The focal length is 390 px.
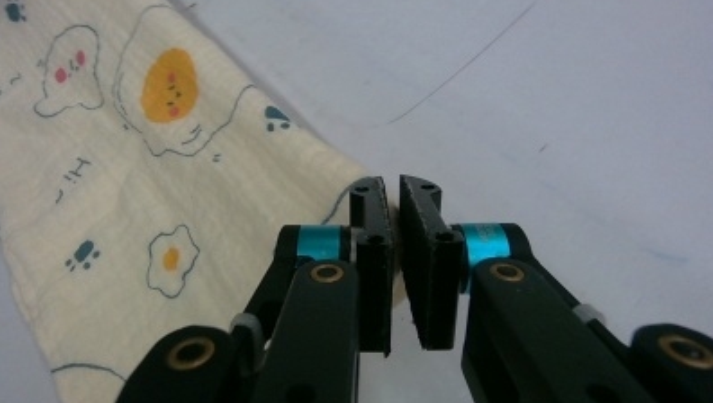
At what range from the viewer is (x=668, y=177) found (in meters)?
0.149

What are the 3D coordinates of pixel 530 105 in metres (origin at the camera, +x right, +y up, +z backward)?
(0.077, 0.043, -0.173)

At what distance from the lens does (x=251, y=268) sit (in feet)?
0.519

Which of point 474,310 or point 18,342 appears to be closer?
point 474,310

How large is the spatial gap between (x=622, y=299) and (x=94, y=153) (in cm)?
25.0

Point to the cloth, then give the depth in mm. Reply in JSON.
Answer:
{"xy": [150, 188], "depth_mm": 189}

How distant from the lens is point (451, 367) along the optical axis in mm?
134

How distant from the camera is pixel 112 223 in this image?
18.6 cm

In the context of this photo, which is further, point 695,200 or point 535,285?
point 695,200

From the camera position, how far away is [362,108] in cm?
18.8

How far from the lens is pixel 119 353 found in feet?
0.503

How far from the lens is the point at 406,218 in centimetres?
9.9

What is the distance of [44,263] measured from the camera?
181mm

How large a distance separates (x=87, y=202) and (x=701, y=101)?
0.281 metres

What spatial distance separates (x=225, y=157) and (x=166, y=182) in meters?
0.036

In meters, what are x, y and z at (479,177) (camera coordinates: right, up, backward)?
(0.051, 0.010, -0.162)

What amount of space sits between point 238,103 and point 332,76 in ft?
0.167

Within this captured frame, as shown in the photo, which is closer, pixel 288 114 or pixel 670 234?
pixel 670 234
